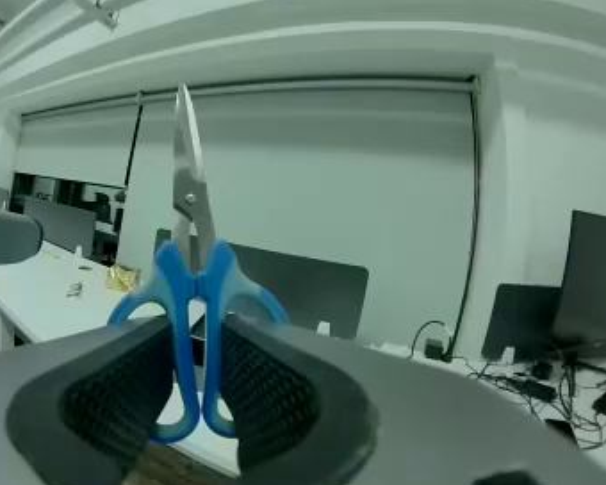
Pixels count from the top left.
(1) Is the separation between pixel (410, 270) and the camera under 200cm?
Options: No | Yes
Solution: Yes
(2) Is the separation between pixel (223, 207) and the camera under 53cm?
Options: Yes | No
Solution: No
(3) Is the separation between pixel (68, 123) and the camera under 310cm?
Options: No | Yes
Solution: Yes
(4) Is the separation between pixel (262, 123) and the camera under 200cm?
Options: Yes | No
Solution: Yes
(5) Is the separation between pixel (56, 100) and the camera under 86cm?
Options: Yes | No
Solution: No
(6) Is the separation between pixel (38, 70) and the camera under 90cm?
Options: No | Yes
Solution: No
